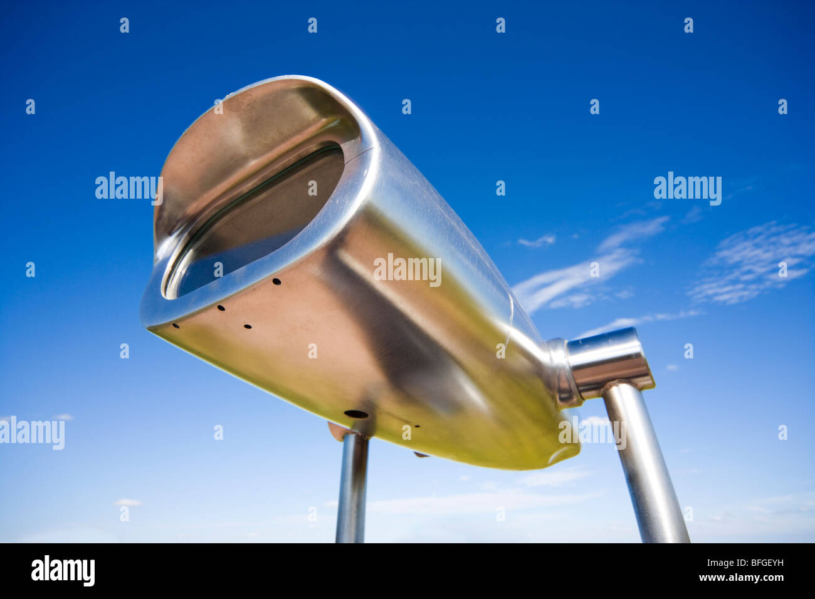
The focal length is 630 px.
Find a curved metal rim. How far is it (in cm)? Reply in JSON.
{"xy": [284, 254], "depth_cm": 54.2}
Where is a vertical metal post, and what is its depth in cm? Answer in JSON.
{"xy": [644, 467], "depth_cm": 67.9}
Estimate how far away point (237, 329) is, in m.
0.609
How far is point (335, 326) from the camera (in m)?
0.601
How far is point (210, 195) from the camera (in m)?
0.718
